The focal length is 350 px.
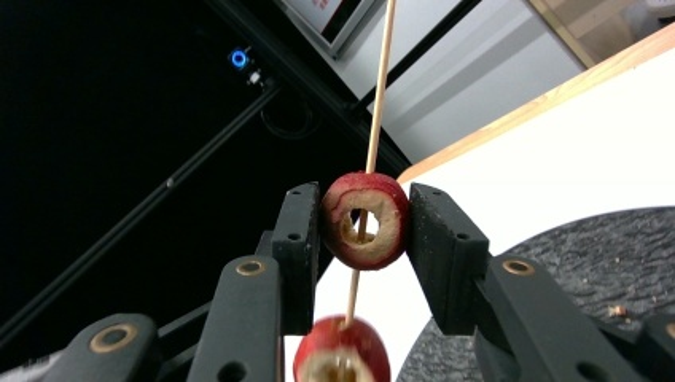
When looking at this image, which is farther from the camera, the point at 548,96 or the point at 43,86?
the point at 43,86

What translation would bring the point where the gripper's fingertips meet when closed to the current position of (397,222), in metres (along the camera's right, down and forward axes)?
(0.008, 0.002, -0.015)

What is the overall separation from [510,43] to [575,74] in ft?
0.865

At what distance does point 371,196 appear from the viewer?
3.82 inches

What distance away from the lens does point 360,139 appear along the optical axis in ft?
5.204

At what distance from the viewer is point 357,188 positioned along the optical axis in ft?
0.319

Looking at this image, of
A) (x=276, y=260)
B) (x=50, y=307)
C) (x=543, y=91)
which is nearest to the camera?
(x=276, y=260)

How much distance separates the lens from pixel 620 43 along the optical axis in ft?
4.776

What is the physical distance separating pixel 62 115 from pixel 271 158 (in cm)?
73.1

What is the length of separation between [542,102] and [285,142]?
1.245 m

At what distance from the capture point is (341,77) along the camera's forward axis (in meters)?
1.820

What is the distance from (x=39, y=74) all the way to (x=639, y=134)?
1.504 meters

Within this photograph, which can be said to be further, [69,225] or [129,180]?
[129,180]

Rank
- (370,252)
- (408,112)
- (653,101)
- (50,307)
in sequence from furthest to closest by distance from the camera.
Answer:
(408,112) → (50,307) → (653,101) → (370,252)

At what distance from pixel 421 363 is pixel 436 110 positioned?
1618 mm

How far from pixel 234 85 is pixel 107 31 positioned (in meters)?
0.485

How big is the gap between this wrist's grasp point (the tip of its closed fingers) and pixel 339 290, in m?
0.363

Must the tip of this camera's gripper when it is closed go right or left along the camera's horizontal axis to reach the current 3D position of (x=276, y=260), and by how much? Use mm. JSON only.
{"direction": "left", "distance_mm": 22}

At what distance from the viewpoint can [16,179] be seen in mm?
1018

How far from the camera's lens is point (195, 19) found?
1482mm

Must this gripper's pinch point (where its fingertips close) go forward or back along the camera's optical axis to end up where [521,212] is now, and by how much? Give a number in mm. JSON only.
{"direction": "forward", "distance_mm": 161}

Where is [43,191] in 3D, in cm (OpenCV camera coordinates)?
(-89.1, 0.4, 104.3)

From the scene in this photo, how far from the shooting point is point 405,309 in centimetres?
30.6

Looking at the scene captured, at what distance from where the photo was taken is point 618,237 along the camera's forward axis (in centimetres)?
16.9

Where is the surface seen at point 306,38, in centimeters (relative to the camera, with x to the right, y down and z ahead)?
(-14.5, -72.5, 165.0)

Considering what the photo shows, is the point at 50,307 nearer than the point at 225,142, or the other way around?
the point at 50,307

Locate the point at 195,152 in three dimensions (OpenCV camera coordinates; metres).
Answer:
(-0.543, -0.148, 1.323)
